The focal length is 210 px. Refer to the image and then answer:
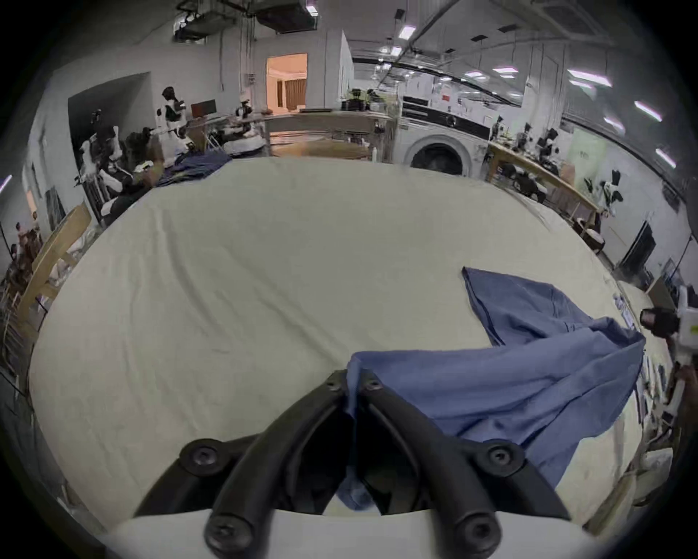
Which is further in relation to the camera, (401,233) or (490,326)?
(401,233)

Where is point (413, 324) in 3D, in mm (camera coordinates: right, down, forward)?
(77, 53, 235)

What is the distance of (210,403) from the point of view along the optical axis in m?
0.150

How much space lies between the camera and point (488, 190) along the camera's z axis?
656 millimetres

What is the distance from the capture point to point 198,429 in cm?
12.8

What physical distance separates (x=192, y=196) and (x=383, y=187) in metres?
0.543

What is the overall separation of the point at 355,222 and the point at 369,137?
1250 mm

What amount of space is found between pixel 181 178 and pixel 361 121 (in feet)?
3.461

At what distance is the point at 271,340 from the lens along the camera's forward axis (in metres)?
0.207

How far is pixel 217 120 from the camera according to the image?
9.243 feet

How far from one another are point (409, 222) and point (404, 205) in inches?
3.12

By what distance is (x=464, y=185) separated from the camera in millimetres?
654

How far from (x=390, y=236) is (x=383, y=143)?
1154 mm

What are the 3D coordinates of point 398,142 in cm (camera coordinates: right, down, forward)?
(28.3, -79.7, 101.1)

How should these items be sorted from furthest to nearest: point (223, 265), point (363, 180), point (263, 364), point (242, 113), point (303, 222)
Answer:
point (242, 113), point (363, 180), point (303, 222), point (223, 265), point (263, 364)

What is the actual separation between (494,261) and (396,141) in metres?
1.017

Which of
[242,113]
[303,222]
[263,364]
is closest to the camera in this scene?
[263,364]

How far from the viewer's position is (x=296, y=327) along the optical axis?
0.725ft

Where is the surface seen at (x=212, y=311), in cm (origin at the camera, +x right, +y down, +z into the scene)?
(-17.1, 3.9, 22.1)

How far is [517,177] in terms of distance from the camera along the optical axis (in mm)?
2950

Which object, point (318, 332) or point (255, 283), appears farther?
point (255, 283)

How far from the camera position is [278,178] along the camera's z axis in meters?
0.532

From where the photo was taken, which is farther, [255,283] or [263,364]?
[255,283]
